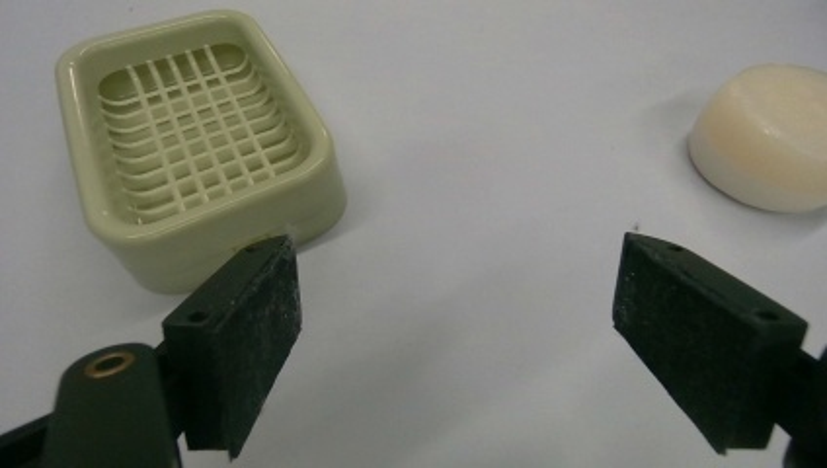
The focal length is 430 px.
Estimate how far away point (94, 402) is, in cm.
5.5
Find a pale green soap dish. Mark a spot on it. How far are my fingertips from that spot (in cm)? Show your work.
Where the fingertips would meet: at (449, 262), depth ≈ 11.4 cm
Pale green soap dish: at (196, 137), depth ≈ 18.3 cm
Forward = object depth - fingertip depth = 18.3 - 11.4 = 6.9 cm
Right of the fingertips ≈ -10.4 cm
Down from the fingertips ≈ -5.0 cm
Straight-line distance = √(forward² + right² + down²) = √(6.9² + (-10.4)² + (-5.0)²) = 13.4 cm
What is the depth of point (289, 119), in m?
0.172
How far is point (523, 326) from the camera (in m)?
0.153
